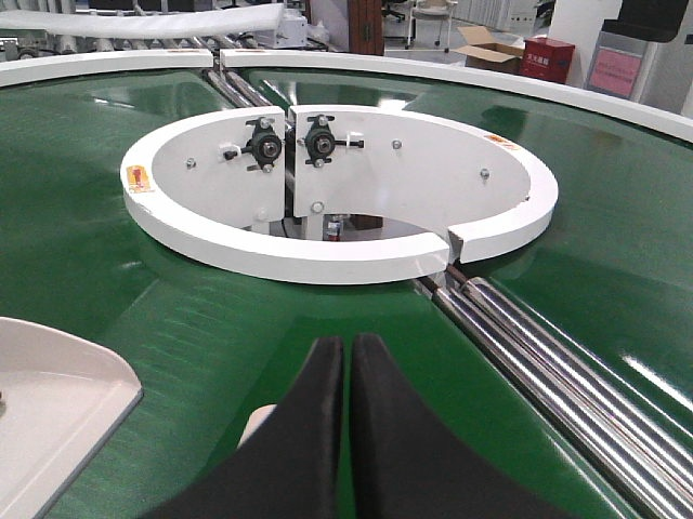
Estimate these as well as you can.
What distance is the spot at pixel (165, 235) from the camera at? ~615 mm
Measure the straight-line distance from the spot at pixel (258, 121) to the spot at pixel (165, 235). ~436 mm
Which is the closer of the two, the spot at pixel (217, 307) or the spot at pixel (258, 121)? The spot at pixel (217, 307)
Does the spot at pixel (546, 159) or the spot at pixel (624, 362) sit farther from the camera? The spot at pixel (546, 159)
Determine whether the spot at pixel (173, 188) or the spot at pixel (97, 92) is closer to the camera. The spot at pixel (173, 188)
